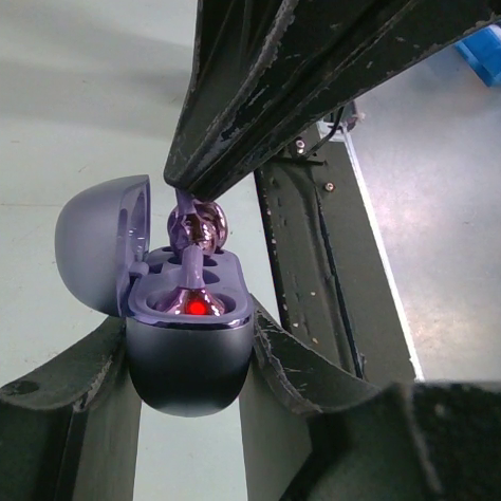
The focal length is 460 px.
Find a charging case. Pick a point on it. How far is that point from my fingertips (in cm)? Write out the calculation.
Where the fingertips would meet: pixel (193, 306), depth ≈ 14.9 cm
Charging case: pixel (187, 350), depth ≈ 8.8 cm
Forward = object depth - fingertip depth = 8.8 - 14.9 = -6.1 cm
Right of the fingertips ≈ -0.1 cm
Down from the fingertips ≈ 0.1 cm
Distance = √(forward² + right² + down²) = √((-6.1)² + (-0.1)² + 0.1²) = 6.1 cm
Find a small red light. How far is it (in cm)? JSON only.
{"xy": [197, 308], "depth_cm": 9.1}
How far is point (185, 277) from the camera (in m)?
0.095
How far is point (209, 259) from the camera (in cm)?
11.2
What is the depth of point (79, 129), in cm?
43.5
